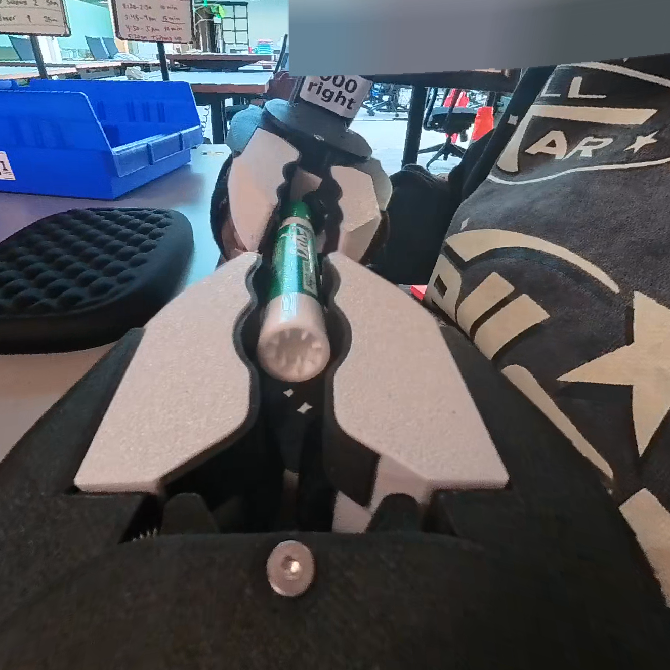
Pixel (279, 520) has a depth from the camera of 142 millimetres.
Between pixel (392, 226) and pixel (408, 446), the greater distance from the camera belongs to pixel (392, 226).
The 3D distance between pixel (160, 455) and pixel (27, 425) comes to 136 millimetres.
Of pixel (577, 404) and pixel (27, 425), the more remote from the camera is pixel (27, 425).
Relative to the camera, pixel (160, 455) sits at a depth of 67 millimetres.
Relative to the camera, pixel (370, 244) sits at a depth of 185 millimetres.
